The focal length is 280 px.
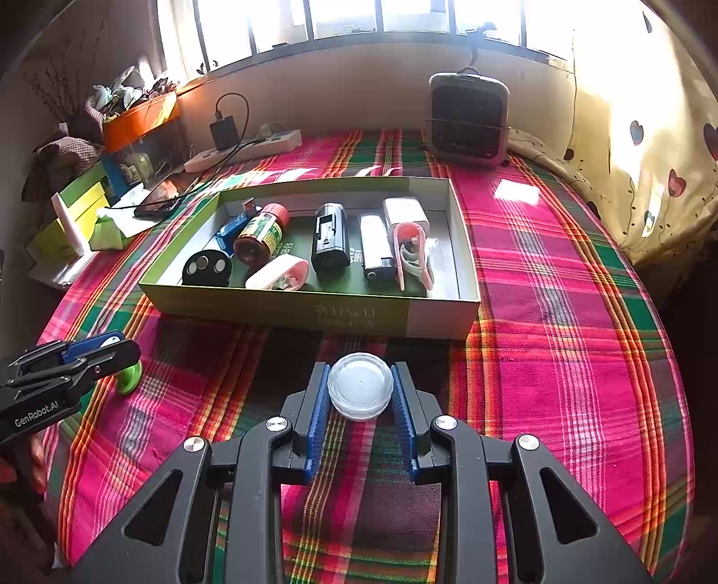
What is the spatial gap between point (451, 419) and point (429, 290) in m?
0.114

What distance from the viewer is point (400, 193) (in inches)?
9.46

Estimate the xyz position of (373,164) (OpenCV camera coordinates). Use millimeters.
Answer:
(22, -189, 349)

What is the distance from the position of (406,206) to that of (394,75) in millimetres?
396

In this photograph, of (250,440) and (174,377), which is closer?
(250,440)

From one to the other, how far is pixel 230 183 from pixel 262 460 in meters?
0.409

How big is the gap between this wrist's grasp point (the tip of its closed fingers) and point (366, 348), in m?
0.033

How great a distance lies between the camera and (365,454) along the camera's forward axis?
120mm

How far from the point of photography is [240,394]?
0.147 meters

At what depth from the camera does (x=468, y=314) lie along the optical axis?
0.452ft

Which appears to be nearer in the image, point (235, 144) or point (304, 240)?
point (304, 240)

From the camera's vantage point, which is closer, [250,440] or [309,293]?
[250,440]

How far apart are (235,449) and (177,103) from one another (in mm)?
804

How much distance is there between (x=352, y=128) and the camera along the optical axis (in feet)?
1.623

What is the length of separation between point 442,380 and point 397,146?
0.396m

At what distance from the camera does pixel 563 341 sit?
144 mm

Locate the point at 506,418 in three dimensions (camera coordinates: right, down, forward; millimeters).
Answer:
(79, 62, 121)

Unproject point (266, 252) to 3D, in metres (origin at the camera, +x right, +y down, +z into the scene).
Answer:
(-0.070, -0.038, 0.203)

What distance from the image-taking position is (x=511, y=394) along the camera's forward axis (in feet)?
0.426

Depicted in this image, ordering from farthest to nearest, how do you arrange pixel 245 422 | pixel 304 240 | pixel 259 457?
pixel 304 240 → pixel 245 422 → pixel 259 457

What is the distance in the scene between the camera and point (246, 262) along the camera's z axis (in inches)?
8.37

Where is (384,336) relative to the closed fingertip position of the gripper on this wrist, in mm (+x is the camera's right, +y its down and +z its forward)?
(15, -16, 33)

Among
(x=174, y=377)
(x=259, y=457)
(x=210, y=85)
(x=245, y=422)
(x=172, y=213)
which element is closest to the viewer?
(x=259, y=457)

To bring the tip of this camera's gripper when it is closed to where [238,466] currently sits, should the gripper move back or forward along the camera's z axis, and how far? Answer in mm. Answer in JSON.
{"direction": "back", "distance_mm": 71}

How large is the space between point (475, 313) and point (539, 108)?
0.533 meters

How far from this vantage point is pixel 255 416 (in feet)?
0.451

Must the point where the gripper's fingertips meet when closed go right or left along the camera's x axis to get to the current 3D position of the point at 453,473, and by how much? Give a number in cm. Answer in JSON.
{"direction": "right", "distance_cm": 2.4}
